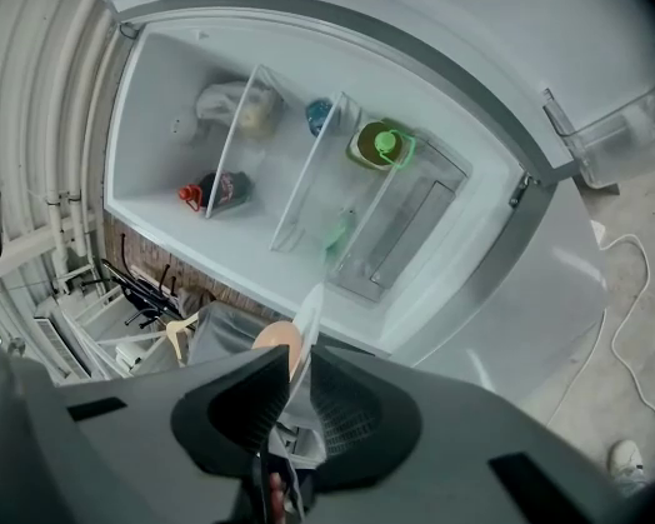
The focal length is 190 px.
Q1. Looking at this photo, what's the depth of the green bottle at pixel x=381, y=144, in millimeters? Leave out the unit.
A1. 290

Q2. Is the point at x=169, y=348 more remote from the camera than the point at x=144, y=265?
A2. Nope.

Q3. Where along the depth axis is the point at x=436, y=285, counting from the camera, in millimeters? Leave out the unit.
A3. 315

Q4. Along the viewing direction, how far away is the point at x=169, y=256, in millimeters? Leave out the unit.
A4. 1037

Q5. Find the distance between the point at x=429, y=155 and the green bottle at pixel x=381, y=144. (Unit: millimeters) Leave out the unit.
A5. 102

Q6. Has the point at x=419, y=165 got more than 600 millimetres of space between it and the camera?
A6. Nope.

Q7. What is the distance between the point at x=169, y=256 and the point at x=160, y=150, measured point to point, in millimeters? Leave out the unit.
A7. 986

